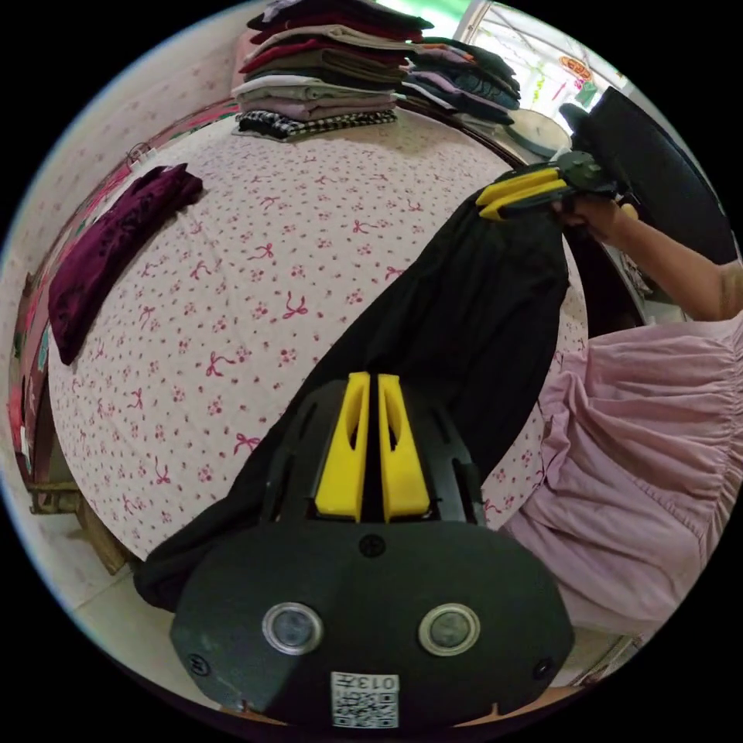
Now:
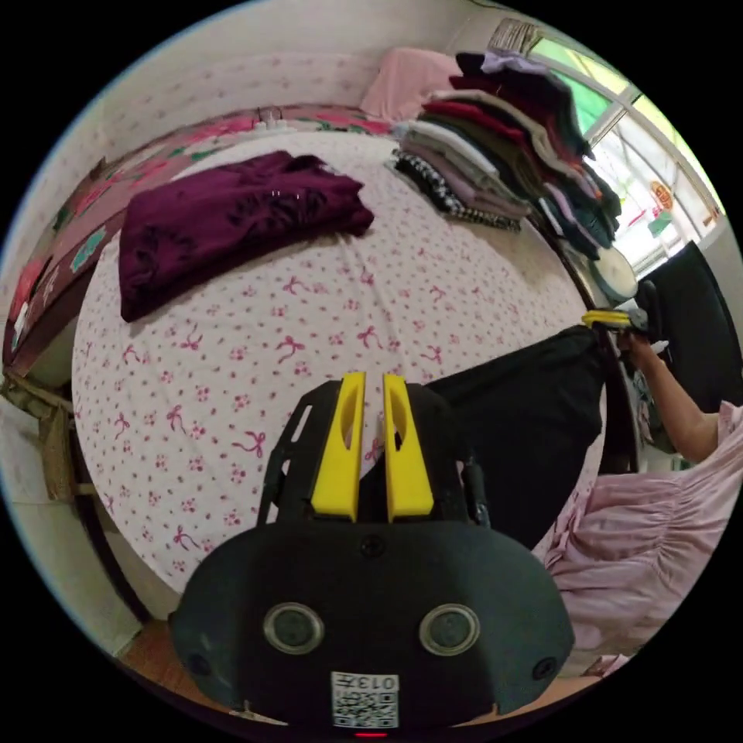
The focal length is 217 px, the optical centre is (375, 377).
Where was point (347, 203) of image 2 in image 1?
[170, 185]
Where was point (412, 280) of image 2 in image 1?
[242, 205]
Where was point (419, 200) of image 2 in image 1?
[261, 142]
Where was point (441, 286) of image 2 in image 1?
[274, 194]
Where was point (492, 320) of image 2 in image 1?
[345, 195]
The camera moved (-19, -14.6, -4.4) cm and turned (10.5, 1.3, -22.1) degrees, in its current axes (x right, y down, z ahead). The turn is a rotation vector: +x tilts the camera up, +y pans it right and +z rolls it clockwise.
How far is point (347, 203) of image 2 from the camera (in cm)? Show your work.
Same point in image 1: (170, 185)
Lens distortion: too large to triangulate
Estimated depth ~ 31.6 cm
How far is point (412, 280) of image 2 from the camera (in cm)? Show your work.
Same point in image 1: (242, 205)
Lens distortion: too large to triangulate
Estimated depth ~ 37.2 cm
